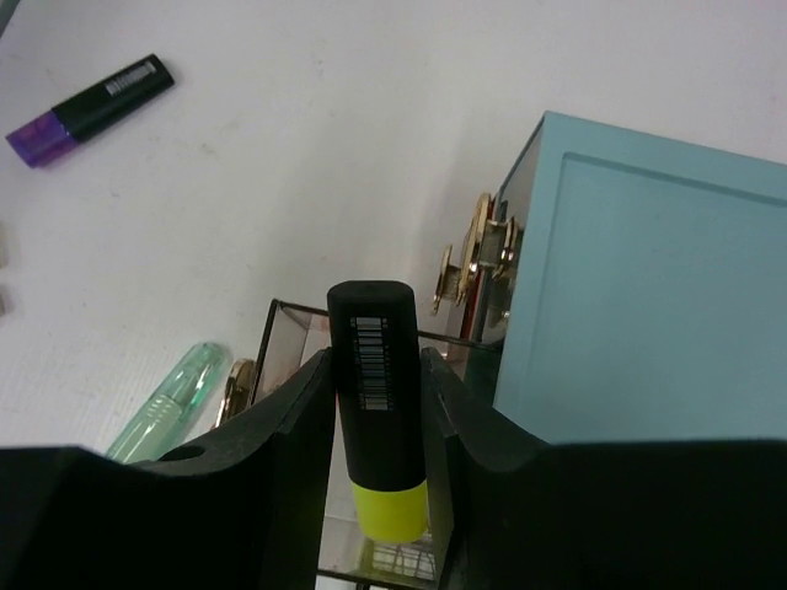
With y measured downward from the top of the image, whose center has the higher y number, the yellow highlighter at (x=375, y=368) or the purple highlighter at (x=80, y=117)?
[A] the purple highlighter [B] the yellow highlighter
B
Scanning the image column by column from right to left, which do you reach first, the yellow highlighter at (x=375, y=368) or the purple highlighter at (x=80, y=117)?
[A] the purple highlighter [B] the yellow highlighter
B
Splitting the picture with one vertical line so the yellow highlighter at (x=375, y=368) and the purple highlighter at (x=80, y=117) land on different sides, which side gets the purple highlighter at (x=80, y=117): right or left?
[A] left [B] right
A
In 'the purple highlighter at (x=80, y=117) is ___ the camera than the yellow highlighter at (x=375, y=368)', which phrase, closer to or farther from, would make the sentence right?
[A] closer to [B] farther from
B
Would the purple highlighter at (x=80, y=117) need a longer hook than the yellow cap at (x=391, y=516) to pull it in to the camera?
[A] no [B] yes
B
